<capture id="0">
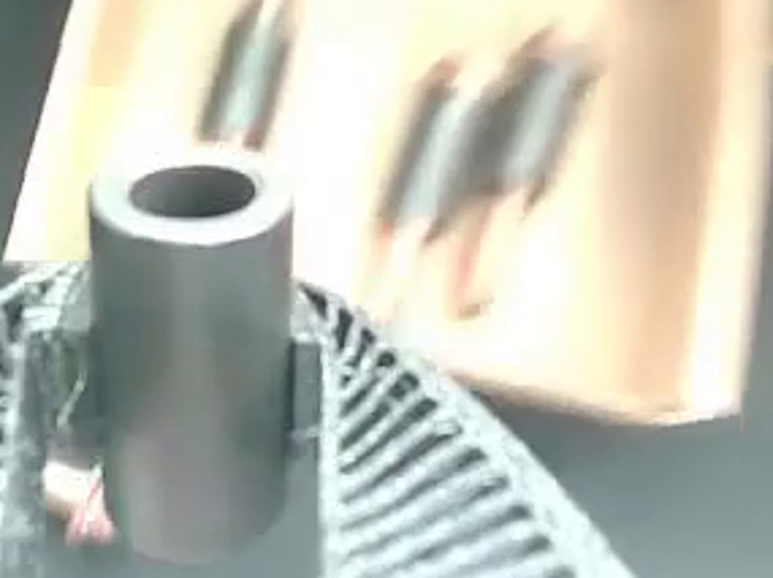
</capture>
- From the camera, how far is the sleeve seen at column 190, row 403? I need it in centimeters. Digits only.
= 11.7
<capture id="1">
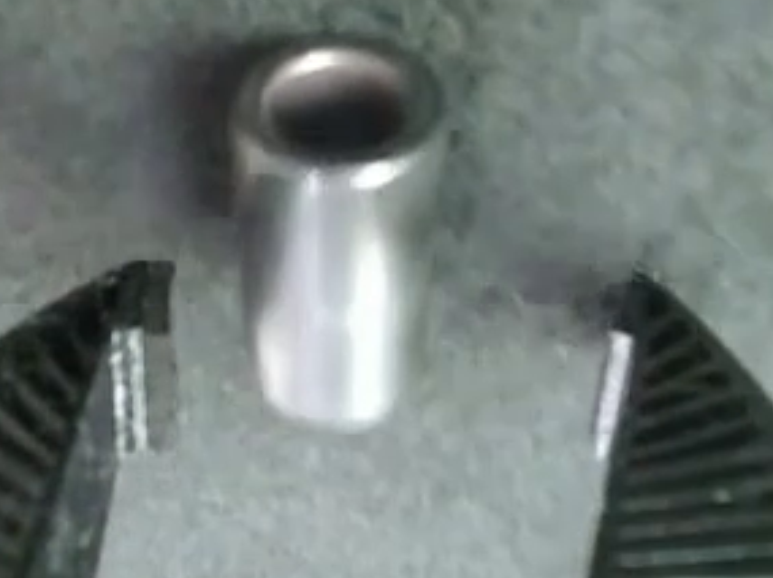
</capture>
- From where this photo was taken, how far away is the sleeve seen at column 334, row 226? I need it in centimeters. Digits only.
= 11.4
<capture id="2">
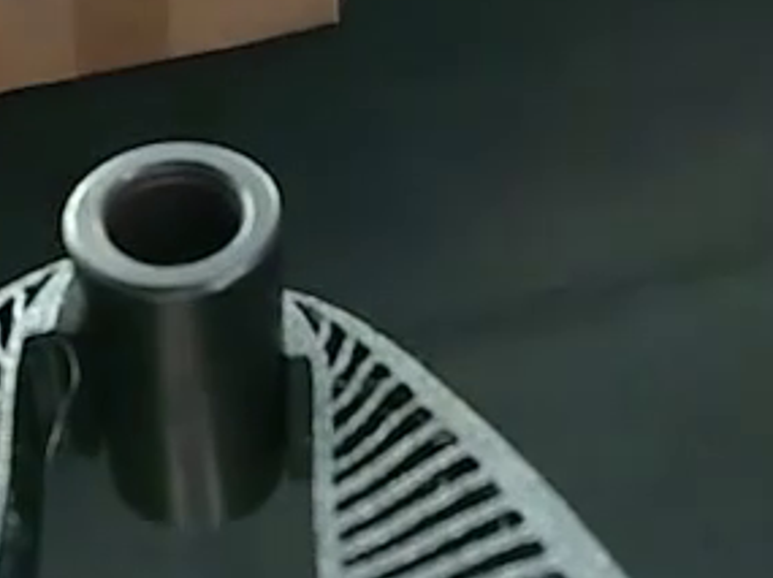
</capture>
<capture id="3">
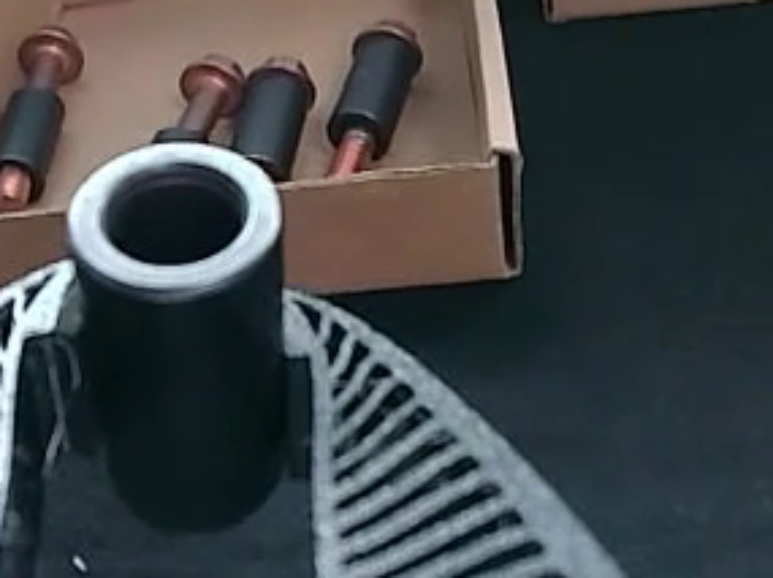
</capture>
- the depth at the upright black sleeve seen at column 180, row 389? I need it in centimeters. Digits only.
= 11.7
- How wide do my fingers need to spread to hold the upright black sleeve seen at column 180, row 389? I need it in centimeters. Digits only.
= 2.0
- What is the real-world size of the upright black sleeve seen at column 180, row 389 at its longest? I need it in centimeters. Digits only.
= 4.1
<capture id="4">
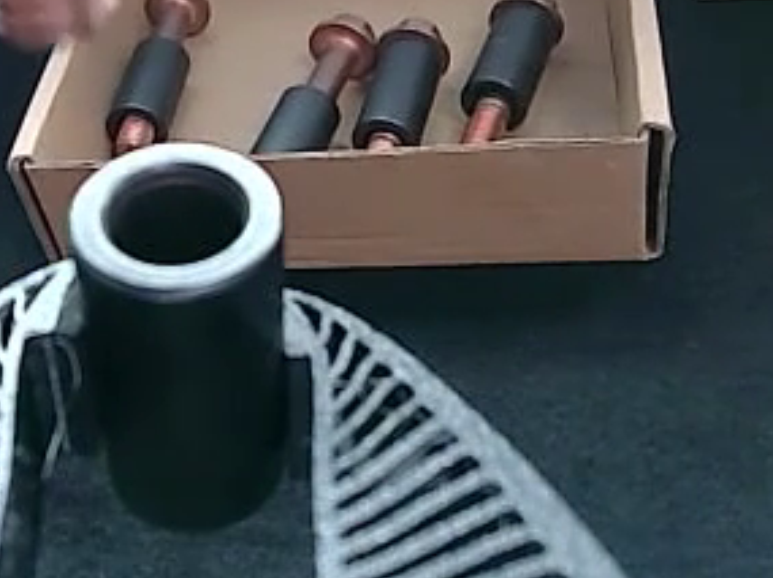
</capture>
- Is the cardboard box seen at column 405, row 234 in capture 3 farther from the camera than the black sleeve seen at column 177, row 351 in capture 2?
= yes
